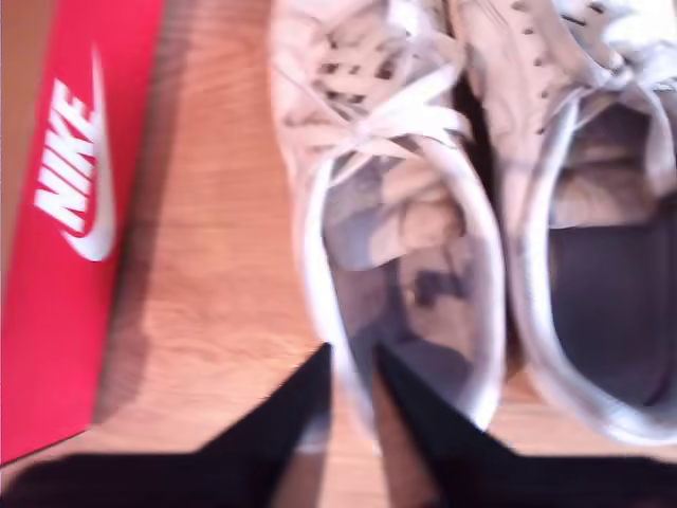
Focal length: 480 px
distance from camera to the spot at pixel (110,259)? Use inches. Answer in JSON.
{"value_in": 12}

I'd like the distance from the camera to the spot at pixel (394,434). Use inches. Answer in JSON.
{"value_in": 4}

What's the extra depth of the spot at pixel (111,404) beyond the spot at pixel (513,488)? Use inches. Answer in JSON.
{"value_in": 10}

